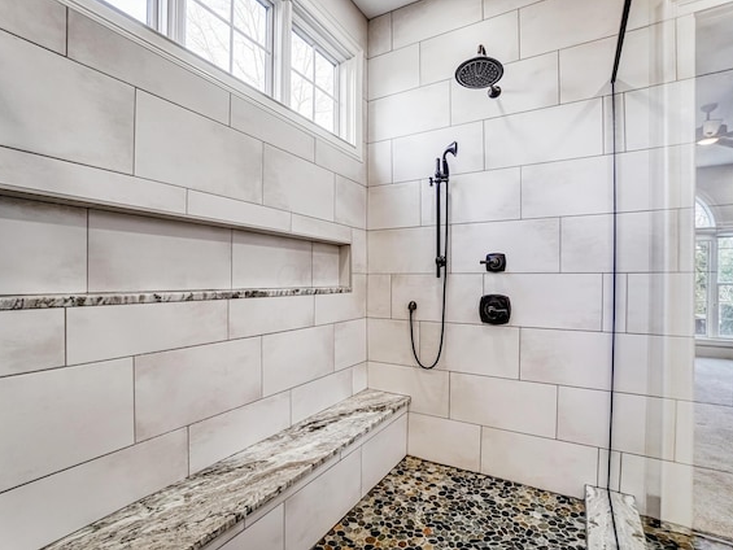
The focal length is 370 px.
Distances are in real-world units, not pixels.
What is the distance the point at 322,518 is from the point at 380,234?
64.7 inches

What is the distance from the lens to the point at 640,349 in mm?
1801

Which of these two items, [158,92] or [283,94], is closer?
[158,92]

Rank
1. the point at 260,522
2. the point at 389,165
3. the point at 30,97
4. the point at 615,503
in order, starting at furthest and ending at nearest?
the point at 389,165 → the point at 615,503 → the point at 260,522 → the point at 30,97

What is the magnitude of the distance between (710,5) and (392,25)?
5.53 ft

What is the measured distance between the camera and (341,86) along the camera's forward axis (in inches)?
99.0

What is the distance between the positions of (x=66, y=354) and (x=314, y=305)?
3.89 ft

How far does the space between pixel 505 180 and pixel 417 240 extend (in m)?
0.62

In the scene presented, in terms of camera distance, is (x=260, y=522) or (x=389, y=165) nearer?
(x=260, y=522)

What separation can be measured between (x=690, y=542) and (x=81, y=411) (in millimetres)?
2191

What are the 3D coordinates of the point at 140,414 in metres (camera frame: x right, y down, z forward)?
(-0.79, 0.49, 1.29)

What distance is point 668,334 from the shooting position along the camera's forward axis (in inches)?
63.5

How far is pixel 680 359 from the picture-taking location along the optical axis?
155cm

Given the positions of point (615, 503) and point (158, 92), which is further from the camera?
point (615, 503)

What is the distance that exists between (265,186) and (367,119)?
1152mm

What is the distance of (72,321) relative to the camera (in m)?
1.12

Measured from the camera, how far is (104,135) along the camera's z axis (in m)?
1.19

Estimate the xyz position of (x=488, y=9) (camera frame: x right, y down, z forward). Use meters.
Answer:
(0.71, -1.55, 2.20)

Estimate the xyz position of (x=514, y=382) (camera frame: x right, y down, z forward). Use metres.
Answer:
(0.83, 0.60, 2.12)

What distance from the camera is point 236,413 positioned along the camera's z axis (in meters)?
1.64

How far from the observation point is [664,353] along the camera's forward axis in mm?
1660

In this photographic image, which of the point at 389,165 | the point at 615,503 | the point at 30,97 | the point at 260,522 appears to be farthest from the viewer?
the point at 389,165

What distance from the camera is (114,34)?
1.21 m
